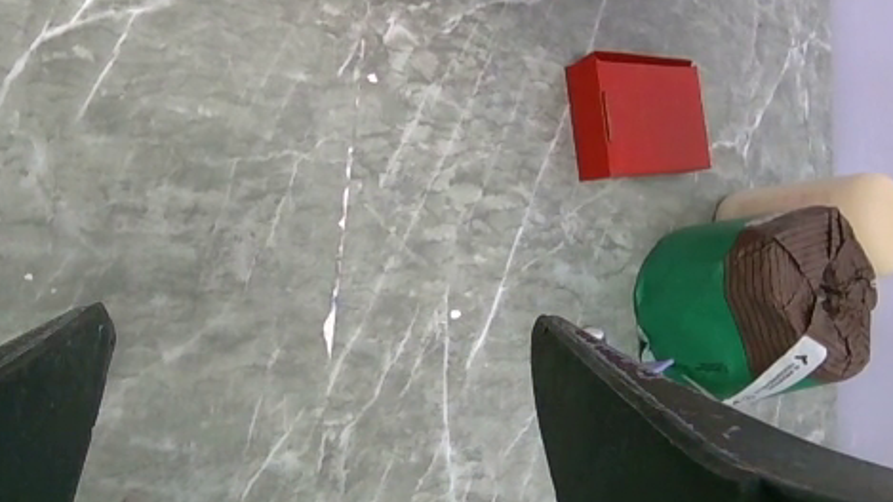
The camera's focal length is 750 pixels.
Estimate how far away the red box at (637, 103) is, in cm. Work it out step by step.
Physical size ≈ 8.5 cm
Edge pixels: (633, 54), (643, 174)
Size in pixels = sqrt((643 - 633)^2 + (174 - 54)^2) = 120 px
Distance = focal length * physical size / size in pixels = 750 * 8.5 / 120 = 53.1 cm
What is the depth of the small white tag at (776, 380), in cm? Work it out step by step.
Physical size ≈ 5.5 cm
Edge pixels: (751, 401), (820, 344)
Size in pixels = sqrt((820 - 751)^2 + (401 - 344)^2) = 89 px
Distance = focal length * physical size / size in pixels = 750 * 5.5 / 89 = 46.3 cm
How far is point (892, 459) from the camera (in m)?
0.712
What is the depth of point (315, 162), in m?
0.386
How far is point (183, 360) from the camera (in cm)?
33.5
